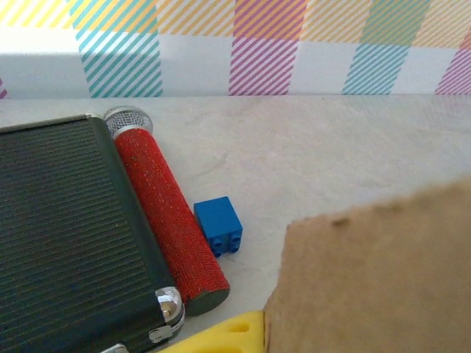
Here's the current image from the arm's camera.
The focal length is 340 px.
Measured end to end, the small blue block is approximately five centimetres.
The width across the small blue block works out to three centimetres.
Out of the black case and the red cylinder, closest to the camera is the black case.
